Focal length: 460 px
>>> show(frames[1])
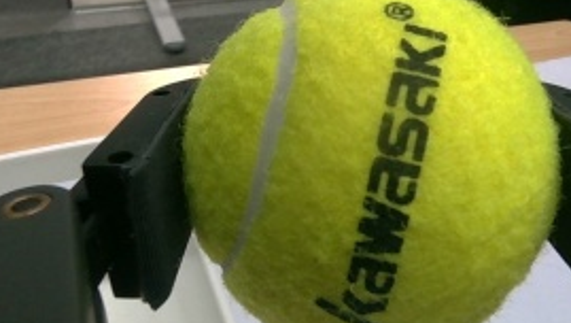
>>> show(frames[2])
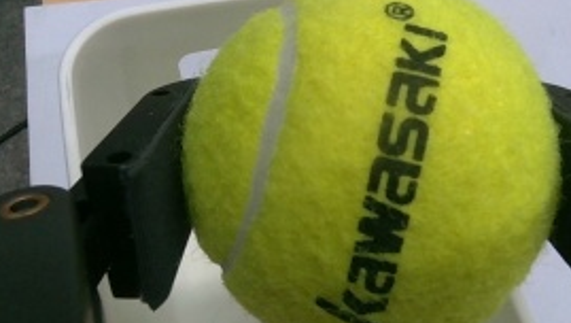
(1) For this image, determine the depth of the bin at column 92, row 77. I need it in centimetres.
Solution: 13
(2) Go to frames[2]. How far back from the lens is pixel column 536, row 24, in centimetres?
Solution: 26
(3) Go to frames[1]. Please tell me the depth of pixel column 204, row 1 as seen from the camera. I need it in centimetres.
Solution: 180
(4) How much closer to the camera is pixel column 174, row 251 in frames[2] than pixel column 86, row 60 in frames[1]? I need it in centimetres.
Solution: 133
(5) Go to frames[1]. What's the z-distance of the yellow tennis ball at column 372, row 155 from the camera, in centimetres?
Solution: 7
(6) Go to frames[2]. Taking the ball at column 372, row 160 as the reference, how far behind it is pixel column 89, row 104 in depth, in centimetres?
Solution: 7
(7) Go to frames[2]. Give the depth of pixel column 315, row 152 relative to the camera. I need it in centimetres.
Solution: 7
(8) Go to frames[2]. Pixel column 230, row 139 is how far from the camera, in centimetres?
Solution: 8
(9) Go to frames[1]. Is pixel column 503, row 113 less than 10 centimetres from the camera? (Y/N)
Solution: Y
